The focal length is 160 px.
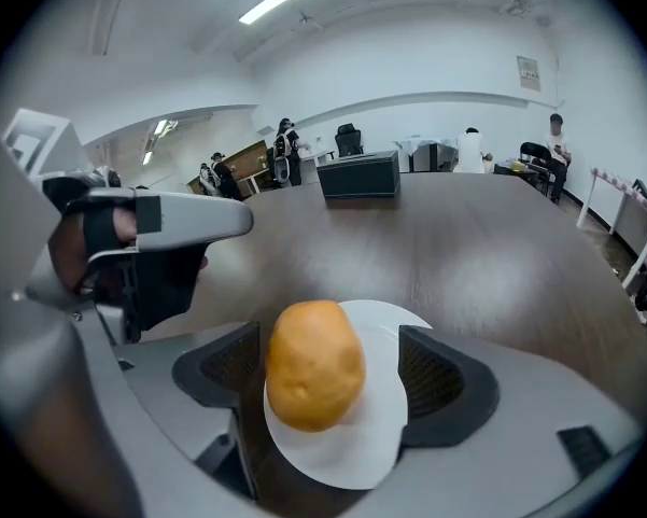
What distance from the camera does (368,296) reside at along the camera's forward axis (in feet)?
0.638

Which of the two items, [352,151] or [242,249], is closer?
[242,249]

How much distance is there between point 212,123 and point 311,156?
412.2 centimetres

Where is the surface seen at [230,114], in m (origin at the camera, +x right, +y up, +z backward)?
(-2.718, 4.118, -3.340)

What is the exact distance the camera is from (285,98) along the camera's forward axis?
2655mm

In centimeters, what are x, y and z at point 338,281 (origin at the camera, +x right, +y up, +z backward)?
(2.1, -3.1, -22.6)

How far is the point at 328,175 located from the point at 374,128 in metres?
3.348

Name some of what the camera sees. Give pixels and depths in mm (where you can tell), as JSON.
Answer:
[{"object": "black tissue box", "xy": [361, 175], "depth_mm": 388}, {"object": "small white plate", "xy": [388, 414]}]

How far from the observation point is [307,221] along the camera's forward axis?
0.404 m

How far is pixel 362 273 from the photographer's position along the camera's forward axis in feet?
0.739

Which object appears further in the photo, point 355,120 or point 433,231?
point 355,120

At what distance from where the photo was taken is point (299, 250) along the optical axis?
31.1 cm

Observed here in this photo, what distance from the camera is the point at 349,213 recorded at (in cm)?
37.6

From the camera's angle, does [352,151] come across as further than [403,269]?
Yes

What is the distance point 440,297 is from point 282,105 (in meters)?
4.544

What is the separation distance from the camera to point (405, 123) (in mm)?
2310

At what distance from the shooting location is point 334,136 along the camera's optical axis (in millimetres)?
3009

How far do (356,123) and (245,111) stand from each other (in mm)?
3089
